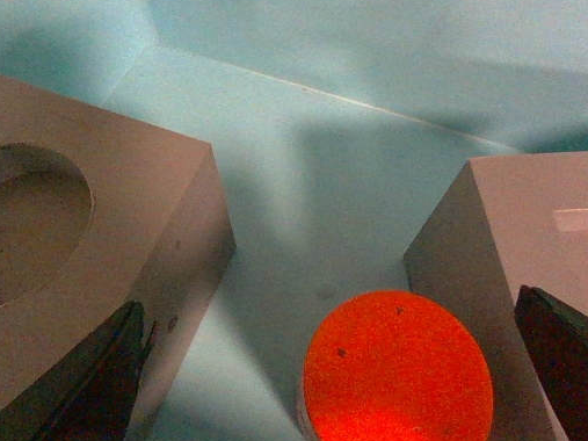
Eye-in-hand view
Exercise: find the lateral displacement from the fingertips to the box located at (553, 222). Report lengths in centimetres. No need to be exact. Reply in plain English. The sideways correction needed to align the end effector with the box located at (553, 222) is 7 cm right.
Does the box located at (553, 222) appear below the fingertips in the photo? No.
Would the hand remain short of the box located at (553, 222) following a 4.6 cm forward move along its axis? No.
